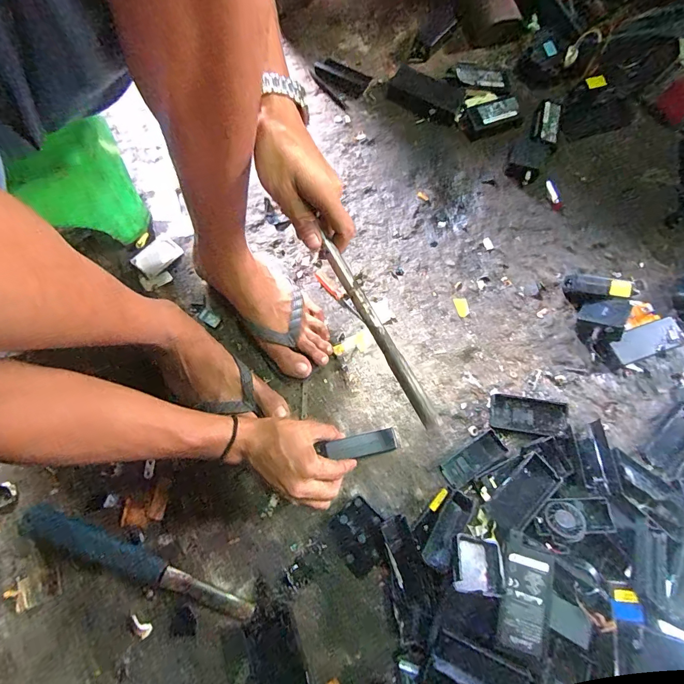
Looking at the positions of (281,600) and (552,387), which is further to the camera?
(552,387)

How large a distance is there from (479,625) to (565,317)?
424 mm

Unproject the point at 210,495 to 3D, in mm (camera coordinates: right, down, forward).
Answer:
(-170, 199, 484)

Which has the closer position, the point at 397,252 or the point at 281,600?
the point at 281,600

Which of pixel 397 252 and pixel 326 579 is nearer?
pixel 326 579

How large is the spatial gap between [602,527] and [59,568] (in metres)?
0.66

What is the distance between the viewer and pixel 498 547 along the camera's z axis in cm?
42.3

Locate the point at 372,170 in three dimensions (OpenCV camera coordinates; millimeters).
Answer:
(52, -289, 632)

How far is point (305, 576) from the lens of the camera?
46.1 cm

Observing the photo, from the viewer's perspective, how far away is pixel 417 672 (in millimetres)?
416

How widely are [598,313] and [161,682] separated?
28.69 inches

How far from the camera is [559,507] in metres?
0.46

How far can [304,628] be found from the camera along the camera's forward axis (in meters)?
0.44

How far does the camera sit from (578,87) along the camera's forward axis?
645 millimetres

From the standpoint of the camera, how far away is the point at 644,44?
0.62 m

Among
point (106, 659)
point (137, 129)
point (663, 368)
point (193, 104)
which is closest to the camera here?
point (193, 104)

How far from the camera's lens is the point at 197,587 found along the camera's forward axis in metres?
0.45

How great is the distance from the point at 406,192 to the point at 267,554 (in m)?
0.57

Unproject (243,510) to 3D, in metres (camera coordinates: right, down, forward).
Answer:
(-0.126, 0.216, 0.480)

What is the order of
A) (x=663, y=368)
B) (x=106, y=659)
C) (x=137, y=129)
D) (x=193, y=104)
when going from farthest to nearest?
1. (x=137, y=129)
2. (x=663, y=368)
3. (x=106, y=659)
4. (x=193, y=104)

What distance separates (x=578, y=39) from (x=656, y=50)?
0.12m

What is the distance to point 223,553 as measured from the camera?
465mm

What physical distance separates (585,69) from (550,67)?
0.06 m
